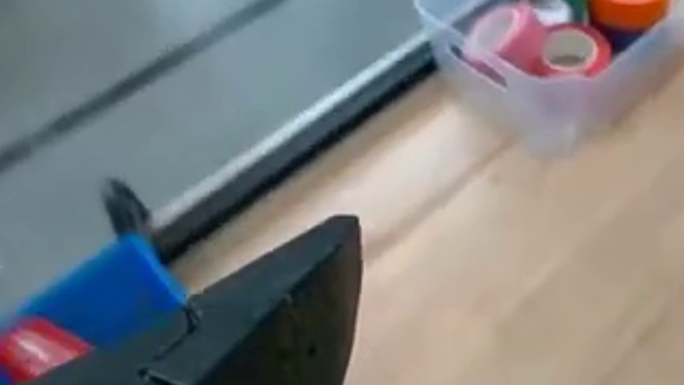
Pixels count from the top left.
Operator: What's the z-distance of point 656,133 from the camera? Use a full sentence.
Robot: The estimated depth of point 656,133 from the camera is 466 mm.
Operator: Range to point 213,165? Use a full sentence.
Robot: Measured from the camera, point 213,165 is 1725 mm away.
Operator: Report the point-to-point distance between point 656,133 and point 669,258. Use a full sentence.
Robot: The actual distance between point 656,133 and point 669,258 is close to 103 mm.
Operator: What's the depth of point 304,258 in this frame? Use a full sentence.
Robot: Along the camera's viewing axis, point 304,258 is 90 mm out.
Operator: Checking: how far is point 193,280 from my camera right now? Use a full sentence.
Robot: The distance from the camera to point 193,280 comes out to 491 mm.
Operator: Length of the straight line joining point 193,280 and point 213,165? Use a full sentence.
Robot: A string stretched from point 193,280 to point 213,165 would measure 1255 mm.
Operator: Depth of point 581,102 from the viewer? Use a full sentence.
Robot: Relative to the camera, point 581,102 sits at a depth of 439 mm.
